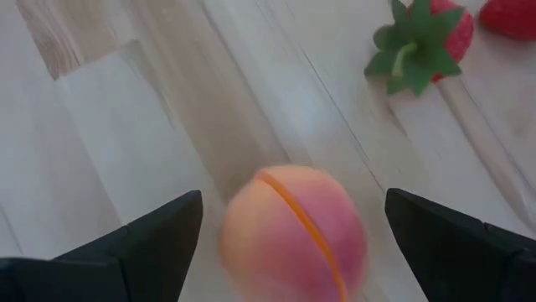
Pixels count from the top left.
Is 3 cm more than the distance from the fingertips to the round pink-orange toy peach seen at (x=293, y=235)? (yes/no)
yes
